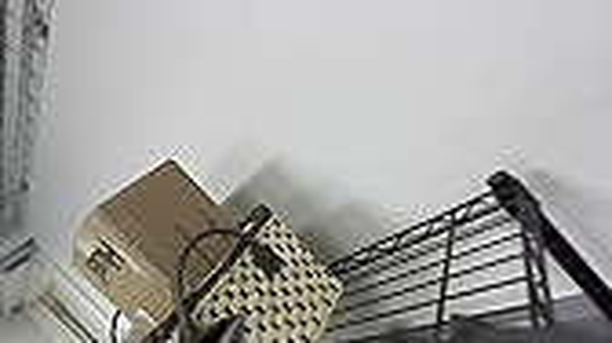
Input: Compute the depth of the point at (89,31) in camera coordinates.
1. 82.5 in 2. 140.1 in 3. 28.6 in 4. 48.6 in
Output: 3. 28.6 in
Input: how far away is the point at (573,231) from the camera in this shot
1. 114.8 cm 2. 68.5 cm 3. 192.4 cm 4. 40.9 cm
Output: 4. 40.9 cm
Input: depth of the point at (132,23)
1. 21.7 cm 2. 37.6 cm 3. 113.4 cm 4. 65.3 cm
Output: 4. 65.3 cm
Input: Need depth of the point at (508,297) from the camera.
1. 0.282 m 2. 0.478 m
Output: 2. 0.478 m
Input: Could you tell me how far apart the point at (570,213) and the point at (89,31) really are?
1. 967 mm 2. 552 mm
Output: 1. 967 mm
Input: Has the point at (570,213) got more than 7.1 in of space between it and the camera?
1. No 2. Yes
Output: 2. Yes
